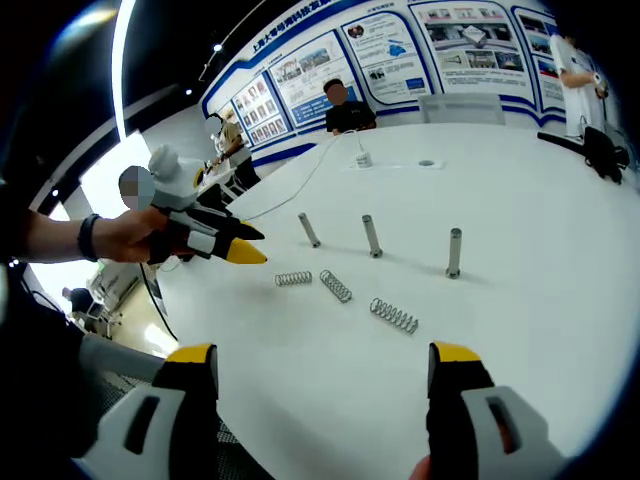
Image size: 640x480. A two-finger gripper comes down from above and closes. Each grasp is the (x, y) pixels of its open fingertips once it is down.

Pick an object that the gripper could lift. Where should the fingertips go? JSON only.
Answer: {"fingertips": [[447, 238], [463, 275]]}

